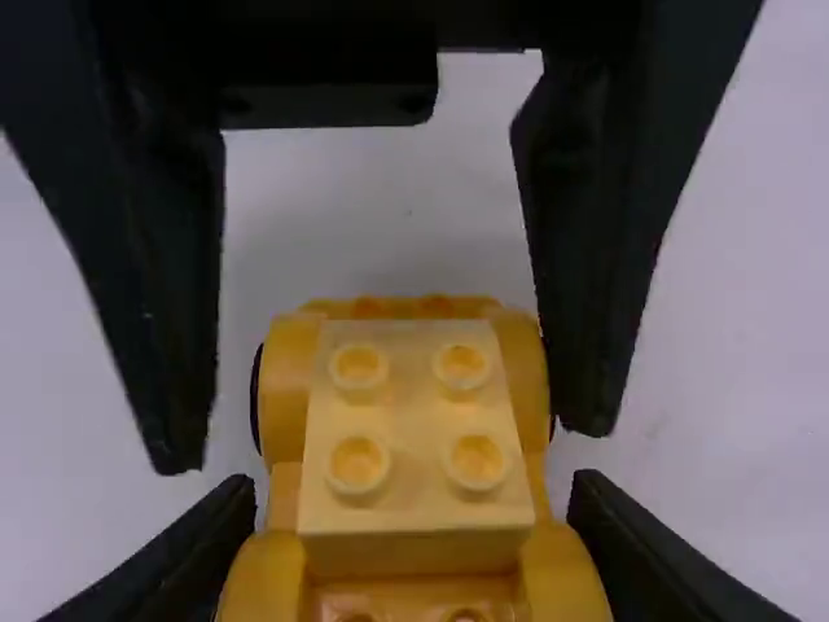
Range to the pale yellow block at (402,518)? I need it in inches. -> ~2.8 inches
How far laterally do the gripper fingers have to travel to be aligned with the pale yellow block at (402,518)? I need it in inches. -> Left 0.1 inches
